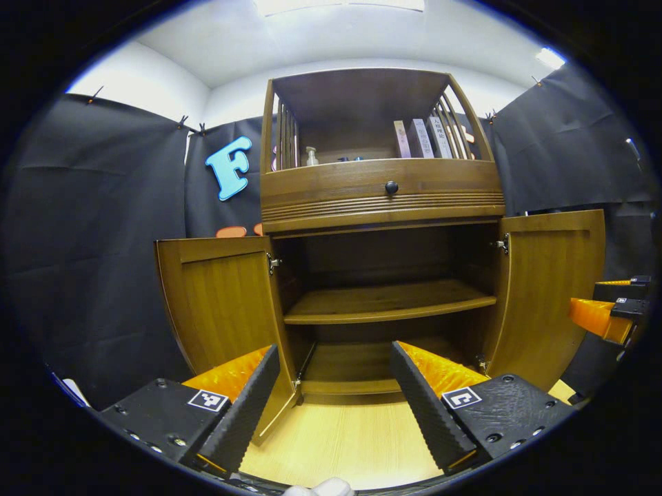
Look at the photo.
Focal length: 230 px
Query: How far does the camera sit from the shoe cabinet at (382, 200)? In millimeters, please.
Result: 417 mm, roughly.
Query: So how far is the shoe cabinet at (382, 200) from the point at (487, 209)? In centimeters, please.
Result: Just about 23.9 cm.
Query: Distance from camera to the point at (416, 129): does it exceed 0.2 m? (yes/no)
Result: Yes.
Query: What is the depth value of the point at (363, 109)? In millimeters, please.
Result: The point at (363, 109) sits about 647 mm away.
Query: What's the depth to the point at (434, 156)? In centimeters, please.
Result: Close to 60.0 cm.
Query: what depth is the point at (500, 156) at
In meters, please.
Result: Depth: 0.872 m.
